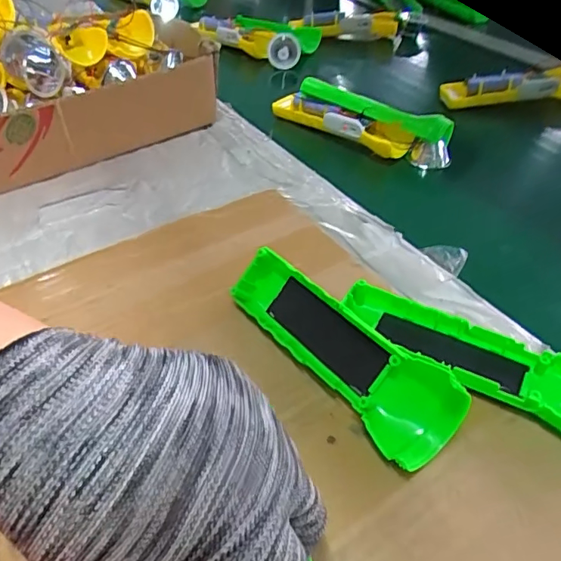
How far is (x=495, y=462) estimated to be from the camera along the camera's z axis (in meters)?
0.265

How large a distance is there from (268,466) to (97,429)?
5.4cm

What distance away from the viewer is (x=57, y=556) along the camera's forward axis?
146 mm

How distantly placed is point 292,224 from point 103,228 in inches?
6.32

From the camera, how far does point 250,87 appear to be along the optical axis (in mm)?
704

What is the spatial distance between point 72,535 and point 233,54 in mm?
702

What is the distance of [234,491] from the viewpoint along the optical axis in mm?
148

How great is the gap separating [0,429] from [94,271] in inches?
9.37

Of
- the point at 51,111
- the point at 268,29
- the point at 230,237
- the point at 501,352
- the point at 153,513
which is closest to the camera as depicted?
the point at 153,513

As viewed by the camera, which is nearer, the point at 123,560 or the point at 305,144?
the point at 123,560

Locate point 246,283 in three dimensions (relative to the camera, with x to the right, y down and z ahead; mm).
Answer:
(-23, 2, 342)

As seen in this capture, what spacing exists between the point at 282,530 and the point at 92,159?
438mm

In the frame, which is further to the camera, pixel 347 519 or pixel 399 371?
pixel 399 371

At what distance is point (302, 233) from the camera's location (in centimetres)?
40.5

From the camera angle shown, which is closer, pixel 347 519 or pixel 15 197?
pixel 347 519

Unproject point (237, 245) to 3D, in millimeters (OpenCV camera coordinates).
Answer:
(-33, -27, 392)

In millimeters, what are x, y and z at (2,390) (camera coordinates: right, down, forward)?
(-87, 34, 156)

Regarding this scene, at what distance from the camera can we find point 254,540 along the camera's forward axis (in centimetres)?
15.1

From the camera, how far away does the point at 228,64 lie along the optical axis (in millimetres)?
711

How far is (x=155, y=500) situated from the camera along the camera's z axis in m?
0.142

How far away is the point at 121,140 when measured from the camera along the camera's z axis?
1.638 ft

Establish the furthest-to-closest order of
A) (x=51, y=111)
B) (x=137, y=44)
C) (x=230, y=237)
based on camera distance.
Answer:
1. (x=137, y=44)
2. (x=51, y=111)
3. (x=230, y=237)

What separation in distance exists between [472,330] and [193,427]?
21.3 centimetres
